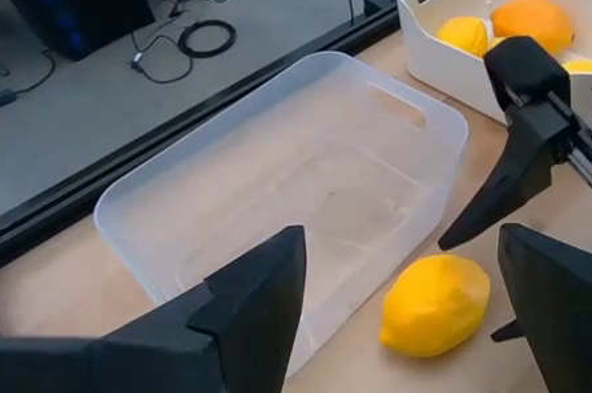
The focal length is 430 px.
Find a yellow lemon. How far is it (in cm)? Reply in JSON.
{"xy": [438, 296], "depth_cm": 23.4}
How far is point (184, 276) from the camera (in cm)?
29.9
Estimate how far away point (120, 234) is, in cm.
25.1
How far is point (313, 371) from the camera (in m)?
0.25
